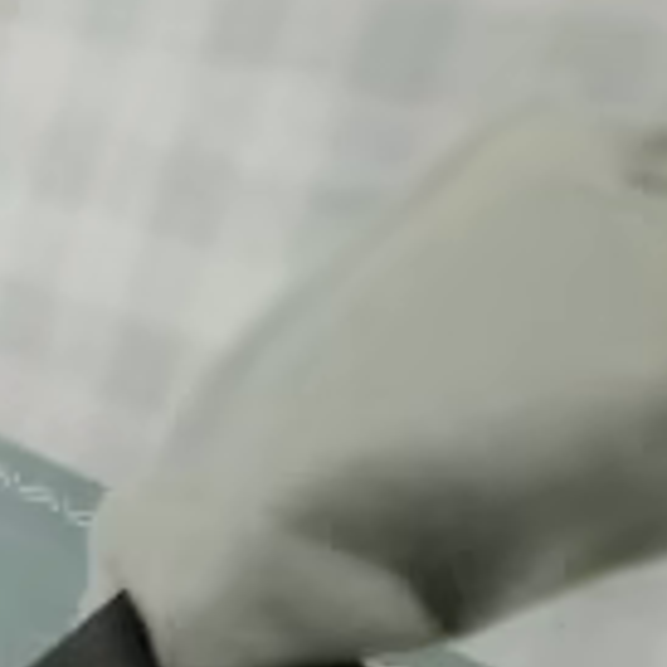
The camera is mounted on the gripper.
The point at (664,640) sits 41 centimeters from the camera.
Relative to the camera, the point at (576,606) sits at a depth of 43 centimeters.
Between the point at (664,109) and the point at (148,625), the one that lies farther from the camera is the point at (664,109).
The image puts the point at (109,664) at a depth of 14 centimeters.
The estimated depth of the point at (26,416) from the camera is 54 centimeters.
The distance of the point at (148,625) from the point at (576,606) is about 30 centimeters.
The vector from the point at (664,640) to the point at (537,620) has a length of 4 centimeters.
